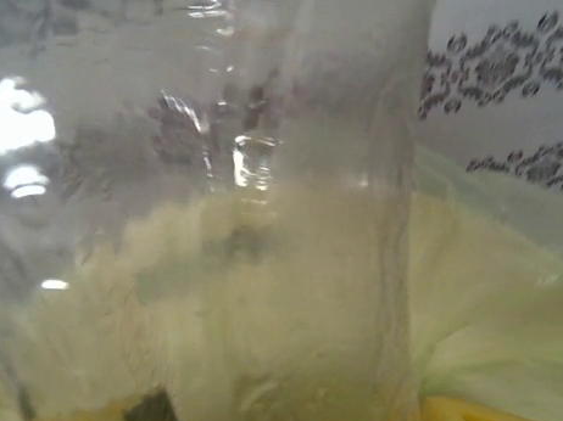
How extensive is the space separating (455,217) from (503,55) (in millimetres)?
213

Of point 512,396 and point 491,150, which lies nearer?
point 512,396

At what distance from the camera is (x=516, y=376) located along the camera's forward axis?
0.197 meters

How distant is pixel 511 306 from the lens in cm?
18.7

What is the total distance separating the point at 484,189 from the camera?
0.176m

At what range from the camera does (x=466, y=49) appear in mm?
334

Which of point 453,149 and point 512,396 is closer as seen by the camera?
point 512,396

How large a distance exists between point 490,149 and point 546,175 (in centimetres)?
8.1

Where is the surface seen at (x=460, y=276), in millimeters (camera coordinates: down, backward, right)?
(29, -203, 77)

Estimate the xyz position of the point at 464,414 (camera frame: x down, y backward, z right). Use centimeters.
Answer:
(3.5, -7.8, 3.1)

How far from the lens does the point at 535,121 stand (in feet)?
1.286

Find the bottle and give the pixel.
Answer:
(205, 185)

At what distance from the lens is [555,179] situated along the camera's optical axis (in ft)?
1.490

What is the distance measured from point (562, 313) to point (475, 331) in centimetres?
5.1

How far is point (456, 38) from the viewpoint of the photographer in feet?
1.072

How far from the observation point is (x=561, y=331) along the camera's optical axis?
167 millimetres

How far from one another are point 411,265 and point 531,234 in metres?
0.066
